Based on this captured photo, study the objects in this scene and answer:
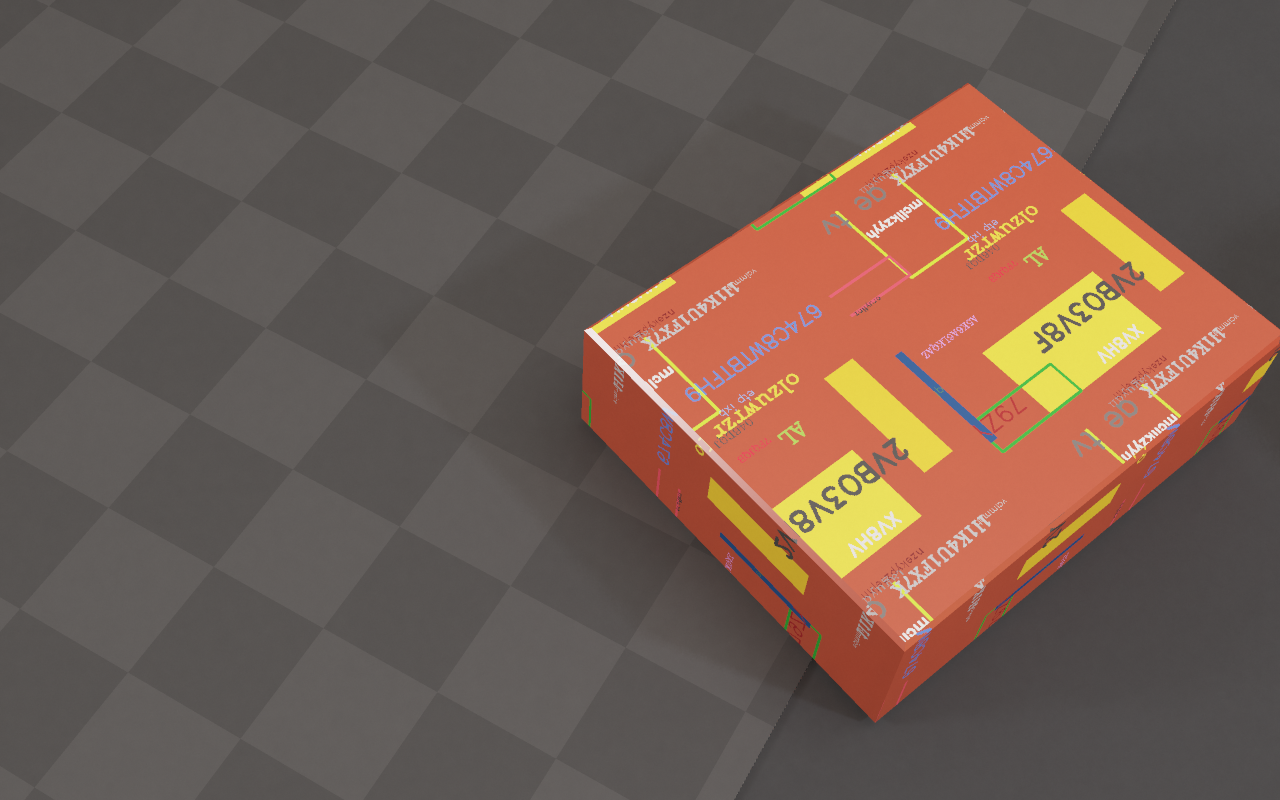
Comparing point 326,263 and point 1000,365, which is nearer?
point 1000,365

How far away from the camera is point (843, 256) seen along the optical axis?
0.893ft

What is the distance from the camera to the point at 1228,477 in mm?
285

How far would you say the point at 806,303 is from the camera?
266mm

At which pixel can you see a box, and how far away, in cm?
(920,388), 25.8 cm

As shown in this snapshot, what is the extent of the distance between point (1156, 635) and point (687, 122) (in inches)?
5.20

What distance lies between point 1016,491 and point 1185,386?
0.036 m

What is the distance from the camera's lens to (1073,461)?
0.826ft

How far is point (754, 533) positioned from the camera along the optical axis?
0.252 metres

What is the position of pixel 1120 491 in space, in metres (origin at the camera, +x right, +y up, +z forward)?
(0.076, -0.015, 0.261)

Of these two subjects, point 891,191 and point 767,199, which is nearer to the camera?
point 891,191

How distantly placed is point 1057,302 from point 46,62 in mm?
200

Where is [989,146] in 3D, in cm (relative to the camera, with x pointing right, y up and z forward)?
(6.1, 4.4, 28.7)

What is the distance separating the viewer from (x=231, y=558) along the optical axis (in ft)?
0.874

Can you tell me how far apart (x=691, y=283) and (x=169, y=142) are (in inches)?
4.47

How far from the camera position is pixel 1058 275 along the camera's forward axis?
0.892ft

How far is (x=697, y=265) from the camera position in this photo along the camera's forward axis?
0.270 m

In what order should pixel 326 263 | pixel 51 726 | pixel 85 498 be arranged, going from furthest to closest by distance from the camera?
pixel 326 263 → pixel 85 498 → pixel 51 726
